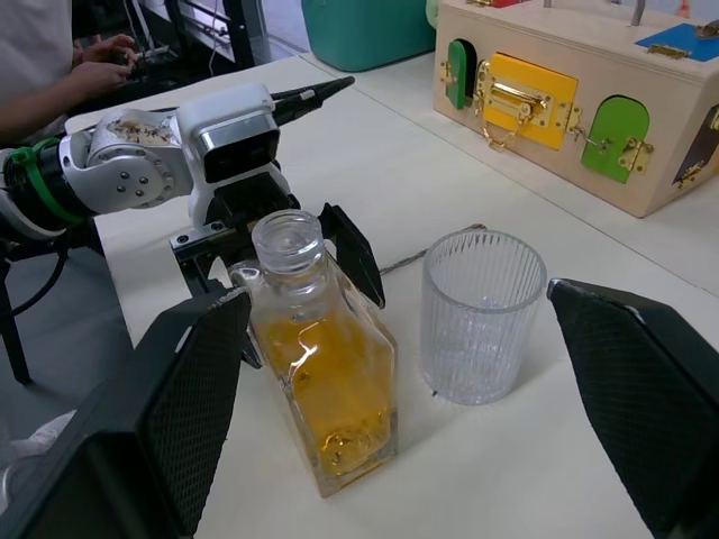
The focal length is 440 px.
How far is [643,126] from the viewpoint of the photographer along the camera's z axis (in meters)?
0.372

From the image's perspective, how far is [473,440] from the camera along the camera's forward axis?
0.269 metres

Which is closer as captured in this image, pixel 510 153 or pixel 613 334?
pixel 613 334

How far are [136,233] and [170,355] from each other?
0.421 m

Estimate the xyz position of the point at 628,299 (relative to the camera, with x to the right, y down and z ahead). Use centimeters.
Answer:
(4.9, 0.6, 7.9)

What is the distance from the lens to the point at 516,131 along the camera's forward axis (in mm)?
478

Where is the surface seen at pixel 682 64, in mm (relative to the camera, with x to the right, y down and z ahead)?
(247, -154, 336)

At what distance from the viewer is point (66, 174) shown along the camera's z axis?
282 millimetres

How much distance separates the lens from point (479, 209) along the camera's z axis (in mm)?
435

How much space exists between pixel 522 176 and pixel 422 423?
30.2 cm

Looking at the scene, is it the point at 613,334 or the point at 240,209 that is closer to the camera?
the point at 613,334

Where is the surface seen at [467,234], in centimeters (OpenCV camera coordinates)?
(6.5, -1.9, 26.7)

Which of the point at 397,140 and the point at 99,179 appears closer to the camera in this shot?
the point at 99,179

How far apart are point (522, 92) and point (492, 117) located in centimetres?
4.9

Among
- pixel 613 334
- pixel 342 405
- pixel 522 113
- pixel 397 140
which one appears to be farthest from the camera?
pixel 397 140

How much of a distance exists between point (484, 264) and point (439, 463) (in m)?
0.123

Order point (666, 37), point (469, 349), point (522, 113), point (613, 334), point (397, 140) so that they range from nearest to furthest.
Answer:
point (613, 334) → point (469, 349) → point (666, 37) → point (522, 113) → point (397, 140)

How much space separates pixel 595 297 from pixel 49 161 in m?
0.327

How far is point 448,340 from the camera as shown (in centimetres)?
25.2

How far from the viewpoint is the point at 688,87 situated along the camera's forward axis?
33.4 cm

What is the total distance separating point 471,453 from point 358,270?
0.129 metres

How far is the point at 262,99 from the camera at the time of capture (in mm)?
227

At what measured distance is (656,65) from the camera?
0.347 m
